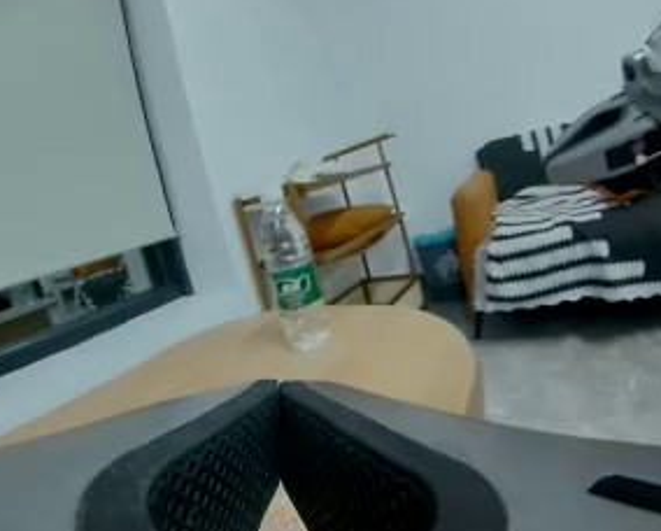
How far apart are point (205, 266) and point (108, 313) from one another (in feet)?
1.201

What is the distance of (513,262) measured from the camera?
3.393ft

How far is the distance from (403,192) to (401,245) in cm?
28.2

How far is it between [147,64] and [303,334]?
1098mm

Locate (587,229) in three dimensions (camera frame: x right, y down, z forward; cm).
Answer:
(73.8, -7.9, 92.1)

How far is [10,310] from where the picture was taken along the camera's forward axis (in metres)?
0.775

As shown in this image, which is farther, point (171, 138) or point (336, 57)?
point (336, 57)

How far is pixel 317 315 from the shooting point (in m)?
0.487

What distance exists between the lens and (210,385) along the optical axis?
0.453 meters

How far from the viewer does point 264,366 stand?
478 millimetres

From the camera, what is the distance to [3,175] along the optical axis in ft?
2.142

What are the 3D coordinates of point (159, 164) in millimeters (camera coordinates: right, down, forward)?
(-594, -347, 1094)

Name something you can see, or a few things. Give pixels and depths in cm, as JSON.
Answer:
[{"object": "tabletop", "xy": [387, 355], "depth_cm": 44.2}]

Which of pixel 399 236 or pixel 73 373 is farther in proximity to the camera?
pixel 399 236

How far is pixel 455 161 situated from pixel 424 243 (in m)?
0.427

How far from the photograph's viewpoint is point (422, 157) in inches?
66.37

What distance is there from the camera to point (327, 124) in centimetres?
166.5

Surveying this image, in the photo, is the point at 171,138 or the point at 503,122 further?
the point at 503,122
